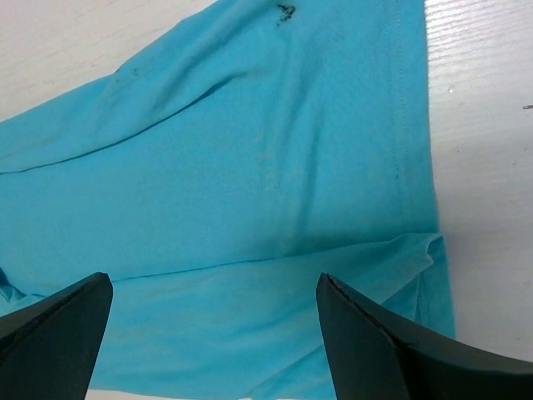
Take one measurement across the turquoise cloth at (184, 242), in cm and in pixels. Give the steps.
Real size ≈ 30.0 cm
Edges: (184, 21), (184, 397)
Size in pixels = 397 - 21 = 376 px
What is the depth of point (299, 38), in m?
0.214
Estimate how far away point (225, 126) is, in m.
0.249
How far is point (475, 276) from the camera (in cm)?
21.8
